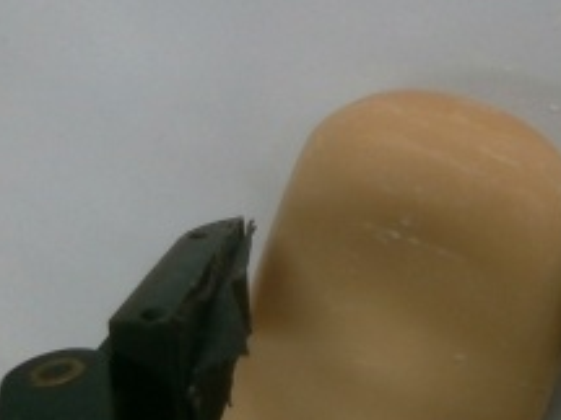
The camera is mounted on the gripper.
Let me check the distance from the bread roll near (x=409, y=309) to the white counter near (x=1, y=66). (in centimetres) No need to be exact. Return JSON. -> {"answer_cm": 12}
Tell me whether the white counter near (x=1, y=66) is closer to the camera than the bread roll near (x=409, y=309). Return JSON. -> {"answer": false}
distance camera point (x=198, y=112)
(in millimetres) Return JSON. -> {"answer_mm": 128}
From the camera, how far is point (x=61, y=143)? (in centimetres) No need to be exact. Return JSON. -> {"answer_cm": 14}
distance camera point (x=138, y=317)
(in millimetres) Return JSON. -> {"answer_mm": 66}
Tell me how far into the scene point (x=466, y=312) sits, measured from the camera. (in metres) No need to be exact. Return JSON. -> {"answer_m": 0.08}
